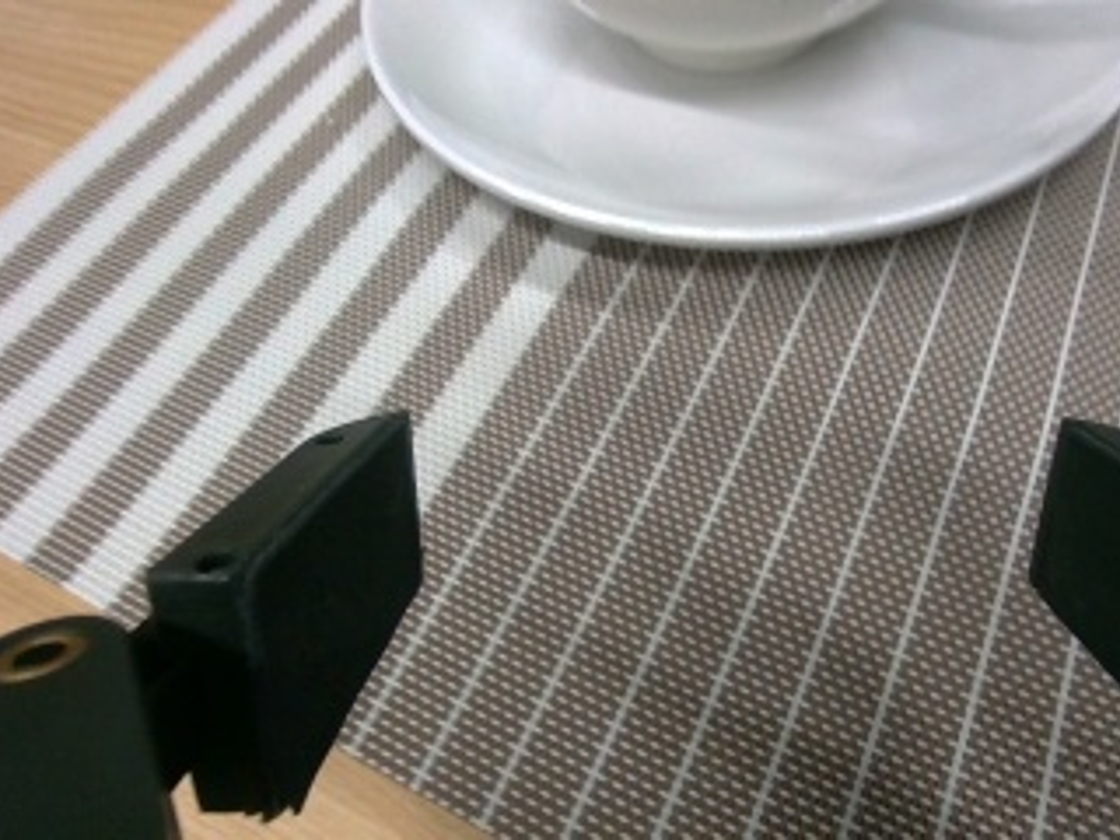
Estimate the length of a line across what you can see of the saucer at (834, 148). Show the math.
Actual size ≈ 15.0 cm
Edges: (407, 124), (1104, 124)
Apparent size = 1104 − 407 = 697 px
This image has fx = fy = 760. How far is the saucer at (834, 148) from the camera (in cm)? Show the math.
Distance from the camera = focal length × actual size ÷ apparent size = 760 × 15.0 ÷ 697 = 16.4 cm
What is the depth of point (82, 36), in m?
0.23
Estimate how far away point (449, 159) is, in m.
0.17
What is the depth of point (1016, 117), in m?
0.17
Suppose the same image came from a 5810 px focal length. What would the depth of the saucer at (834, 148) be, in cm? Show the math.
Distance from the camera = focal length × actual size ÷ apparent size = 5810 × 15.0 ÷ 697 = 125.0 cm
